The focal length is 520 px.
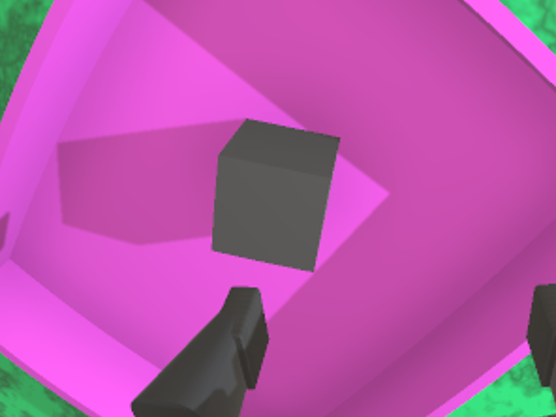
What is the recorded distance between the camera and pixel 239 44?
0.219 meters

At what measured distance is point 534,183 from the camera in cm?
22.2

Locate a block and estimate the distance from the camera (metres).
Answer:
[273,194], 0.200 metres

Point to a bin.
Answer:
(307, 46)

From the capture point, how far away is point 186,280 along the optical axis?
0.287 meters

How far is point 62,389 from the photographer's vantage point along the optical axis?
27.4cm

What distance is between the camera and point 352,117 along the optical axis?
0.736 ft

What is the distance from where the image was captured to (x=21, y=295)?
11.79 inches
